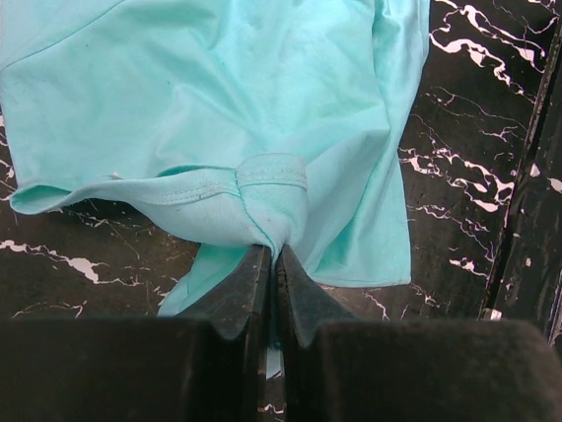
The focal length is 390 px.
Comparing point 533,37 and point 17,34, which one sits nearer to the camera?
point 17,34

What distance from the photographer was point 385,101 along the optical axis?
344 millimetres

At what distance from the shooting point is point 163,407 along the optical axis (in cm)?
3.0

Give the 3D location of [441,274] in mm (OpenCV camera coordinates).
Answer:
(150, 60, 364)

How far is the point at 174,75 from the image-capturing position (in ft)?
1.095

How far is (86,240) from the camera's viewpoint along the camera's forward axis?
1.029 ft

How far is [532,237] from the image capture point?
1.275 ft

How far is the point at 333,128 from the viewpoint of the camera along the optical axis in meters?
0.325

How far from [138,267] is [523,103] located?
0.415m

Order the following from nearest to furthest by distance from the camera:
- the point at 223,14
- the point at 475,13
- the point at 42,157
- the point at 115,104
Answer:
the point at 42,157, the point at 115,104, the point at 223,14, the point at 475,13

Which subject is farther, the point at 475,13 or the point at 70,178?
the point at 475,13

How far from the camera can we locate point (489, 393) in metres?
0.031

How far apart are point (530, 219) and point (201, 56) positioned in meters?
0.359

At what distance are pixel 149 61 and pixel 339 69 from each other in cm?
16.5

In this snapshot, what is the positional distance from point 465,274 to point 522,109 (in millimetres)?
187

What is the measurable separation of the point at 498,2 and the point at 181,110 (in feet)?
1.189

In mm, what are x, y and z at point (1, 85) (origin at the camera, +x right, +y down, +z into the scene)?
(-223, -100, 301)

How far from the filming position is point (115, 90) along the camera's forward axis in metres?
0.321

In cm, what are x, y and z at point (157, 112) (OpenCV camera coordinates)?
(-10.5, -8.4, 32.6)

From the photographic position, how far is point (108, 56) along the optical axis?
12.60 inches

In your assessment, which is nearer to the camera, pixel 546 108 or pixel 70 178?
pixel 70 178

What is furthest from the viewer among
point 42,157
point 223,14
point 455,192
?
point 455,192

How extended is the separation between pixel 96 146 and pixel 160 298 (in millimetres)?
135
